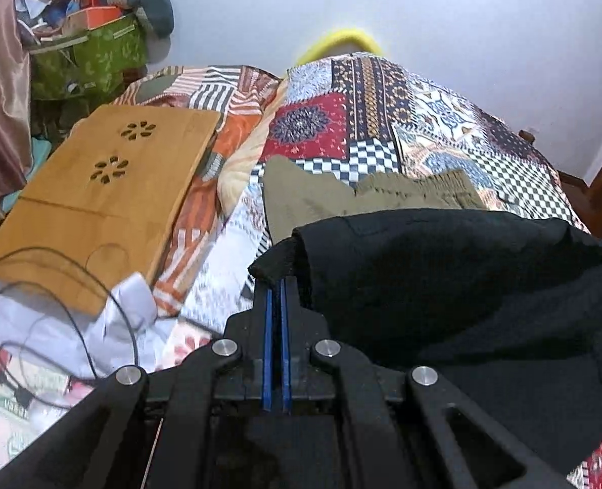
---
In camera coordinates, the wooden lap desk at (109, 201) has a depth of 433 millimeters.
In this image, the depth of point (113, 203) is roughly 433 millimeters.
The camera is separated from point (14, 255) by 332 millimeters.
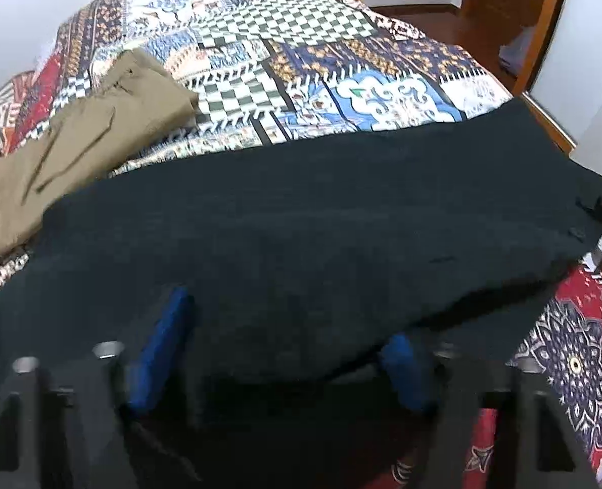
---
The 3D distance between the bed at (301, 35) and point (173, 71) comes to 204 millimeters.
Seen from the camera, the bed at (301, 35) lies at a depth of 385 millimeters.
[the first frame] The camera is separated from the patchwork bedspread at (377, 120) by 551 millimeters.
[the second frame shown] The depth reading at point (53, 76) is 366 millimeters.
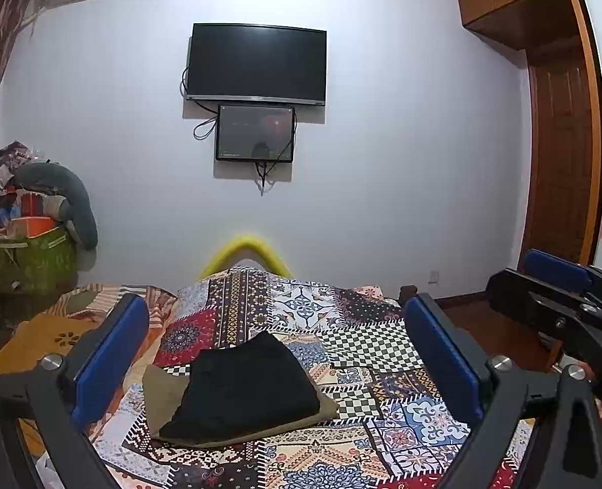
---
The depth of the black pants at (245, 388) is 496 millimeters.
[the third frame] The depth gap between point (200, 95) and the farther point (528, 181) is 565 millimeters.
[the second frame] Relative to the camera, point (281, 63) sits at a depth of 311 millimeters.
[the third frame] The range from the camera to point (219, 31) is 1312 millimeters.
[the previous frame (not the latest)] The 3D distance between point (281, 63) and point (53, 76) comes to 440 millimeters.
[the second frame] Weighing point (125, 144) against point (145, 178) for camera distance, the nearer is point (145, 178).
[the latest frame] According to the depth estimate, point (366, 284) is 1930 millimeters from the camera.
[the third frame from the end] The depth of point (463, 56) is 1205 millimeters.
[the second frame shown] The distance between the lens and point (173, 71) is 304 millimeters.
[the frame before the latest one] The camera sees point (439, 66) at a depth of 312 millimeters.
